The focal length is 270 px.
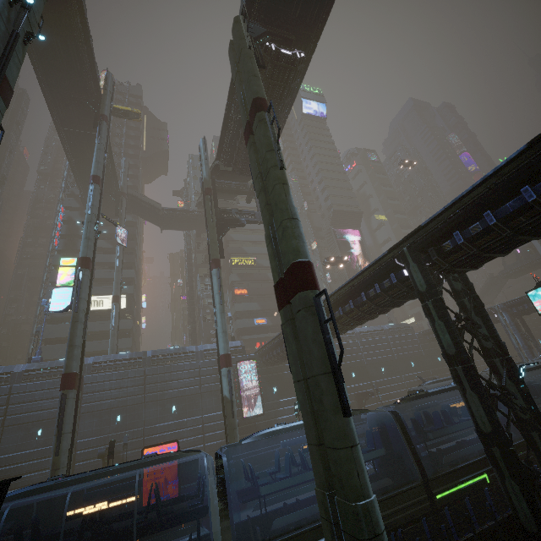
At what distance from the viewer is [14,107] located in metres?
65.1

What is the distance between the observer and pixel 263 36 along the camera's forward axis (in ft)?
58.8

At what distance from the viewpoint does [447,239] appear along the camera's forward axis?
12.3 meters

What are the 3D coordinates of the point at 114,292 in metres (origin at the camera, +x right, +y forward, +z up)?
(-20.90, 36.25, -3.00)

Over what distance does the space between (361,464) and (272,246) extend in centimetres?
749

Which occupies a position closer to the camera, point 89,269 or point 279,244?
point 279,244

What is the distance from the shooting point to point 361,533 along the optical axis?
6211mm

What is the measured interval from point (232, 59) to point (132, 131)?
188 feet

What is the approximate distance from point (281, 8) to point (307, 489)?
27.7 metres

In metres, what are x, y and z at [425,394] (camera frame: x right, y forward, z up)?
(8.28, 14.45, -6.61)

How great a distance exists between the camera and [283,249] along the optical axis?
391 inches

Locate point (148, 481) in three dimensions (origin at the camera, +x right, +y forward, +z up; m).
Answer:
(-12.09, 26.78, -20.88)

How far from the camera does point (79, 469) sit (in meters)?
25.4

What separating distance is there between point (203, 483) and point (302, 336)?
6.19m

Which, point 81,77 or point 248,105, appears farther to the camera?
point 81,77

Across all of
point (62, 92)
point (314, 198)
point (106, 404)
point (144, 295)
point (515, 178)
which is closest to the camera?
point (515, 178)

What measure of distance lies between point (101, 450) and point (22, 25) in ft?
96.5

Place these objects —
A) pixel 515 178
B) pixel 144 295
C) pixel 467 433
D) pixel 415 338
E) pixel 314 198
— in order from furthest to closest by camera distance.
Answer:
pixel 314 198 → pixel 144 295 → pixel 415 338 → pixel 467 433 → pixel 515 178

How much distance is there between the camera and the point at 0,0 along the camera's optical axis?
1044 cm

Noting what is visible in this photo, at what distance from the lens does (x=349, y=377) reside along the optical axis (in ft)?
128

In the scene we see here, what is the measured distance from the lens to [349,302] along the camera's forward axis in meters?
18.2

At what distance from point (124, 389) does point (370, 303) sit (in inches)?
1091

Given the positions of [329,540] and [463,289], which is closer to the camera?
[329,540]
